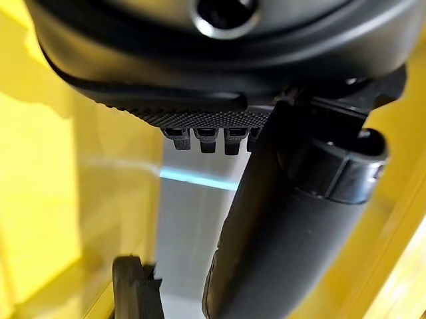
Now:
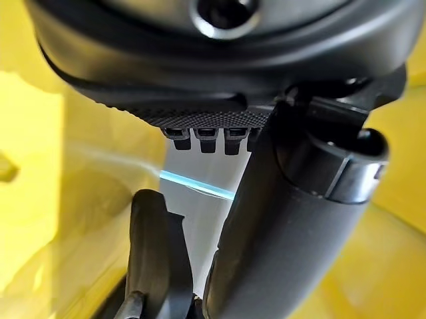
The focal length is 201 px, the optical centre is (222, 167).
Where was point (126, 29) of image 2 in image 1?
on the gripper
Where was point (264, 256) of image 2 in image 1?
on the gripper
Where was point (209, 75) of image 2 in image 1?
on the gripper
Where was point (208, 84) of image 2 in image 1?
on the gripper
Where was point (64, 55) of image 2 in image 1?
on the gripper
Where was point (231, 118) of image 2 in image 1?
on the gripper
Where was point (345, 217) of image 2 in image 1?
on the gripper
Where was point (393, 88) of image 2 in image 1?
on the gripper
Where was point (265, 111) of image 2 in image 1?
on the gripper
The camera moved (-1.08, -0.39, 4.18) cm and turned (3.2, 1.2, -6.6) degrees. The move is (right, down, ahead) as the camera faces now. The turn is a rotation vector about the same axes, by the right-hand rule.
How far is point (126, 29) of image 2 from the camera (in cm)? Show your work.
Match in image 1: it moves with the camera, so can't triangulate
Depth: about 4.4 cm
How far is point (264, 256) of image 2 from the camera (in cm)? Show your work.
Match in image 1: it moves with the camera, so can't triangulate
Depth: about 7.2 cm
